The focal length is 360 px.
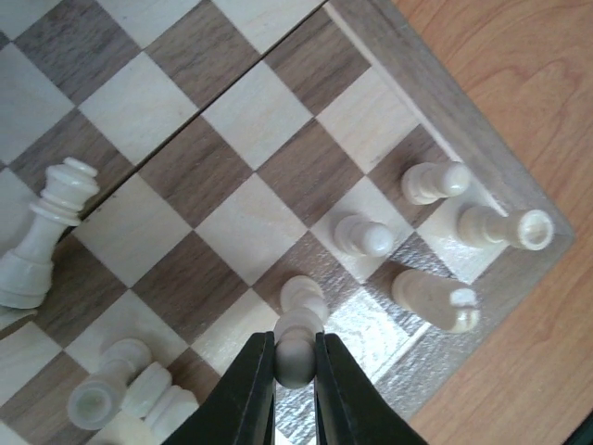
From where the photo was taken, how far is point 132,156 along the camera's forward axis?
127 millimetres

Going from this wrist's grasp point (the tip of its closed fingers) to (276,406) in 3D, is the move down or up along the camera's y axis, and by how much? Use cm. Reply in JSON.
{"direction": "down", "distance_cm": 3.5}

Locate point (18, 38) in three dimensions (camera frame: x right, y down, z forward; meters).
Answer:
(-0.093, -0.063, 0.122)

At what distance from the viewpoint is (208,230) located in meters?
0.132

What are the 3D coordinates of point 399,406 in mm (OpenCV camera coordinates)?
(43, 73, 144)

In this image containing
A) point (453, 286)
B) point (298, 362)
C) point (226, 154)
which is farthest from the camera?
point (226, 154)

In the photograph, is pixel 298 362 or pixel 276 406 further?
pixel 276 406

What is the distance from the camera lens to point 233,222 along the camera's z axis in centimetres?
13.3

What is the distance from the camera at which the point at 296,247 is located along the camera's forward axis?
0.137 meters

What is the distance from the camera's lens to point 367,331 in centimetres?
14.2

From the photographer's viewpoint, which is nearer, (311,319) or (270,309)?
(311,319)

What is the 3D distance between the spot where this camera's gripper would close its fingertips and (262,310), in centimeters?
4.2

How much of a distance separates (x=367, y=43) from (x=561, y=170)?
0.401 ft

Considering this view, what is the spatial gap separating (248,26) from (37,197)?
96 millimetres

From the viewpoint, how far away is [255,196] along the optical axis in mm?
134

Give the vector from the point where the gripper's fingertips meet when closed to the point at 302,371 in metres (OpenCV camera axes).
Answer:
(0.001, 0.000, -0.011)

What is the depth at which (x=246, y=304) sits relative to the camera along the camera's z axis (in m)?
0.134

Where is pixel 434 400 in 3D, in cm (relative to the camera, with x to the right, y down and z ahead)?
(6.8, 8.4, 17.2)

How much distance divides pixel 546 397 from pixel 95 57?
25.1 cm

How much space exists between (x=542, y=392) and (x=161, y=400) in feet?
0.599

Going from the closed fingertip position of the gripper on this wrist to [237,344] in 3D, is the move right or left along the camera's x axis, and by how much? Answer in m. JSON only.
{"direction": "left", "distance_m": 0.021}

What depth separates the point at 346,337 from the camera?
0.460 feet

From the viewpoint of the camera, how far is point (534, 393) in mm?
180

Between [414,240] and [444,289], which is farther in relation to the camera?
[414,240]

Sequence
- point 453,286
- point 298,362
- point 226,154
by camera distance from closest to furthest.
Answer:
point 298,362
point 453,286
point 226,154

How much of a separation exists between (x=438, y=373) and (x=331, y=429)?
10.2cm

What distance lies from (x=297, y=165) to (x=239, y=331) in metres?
0.065
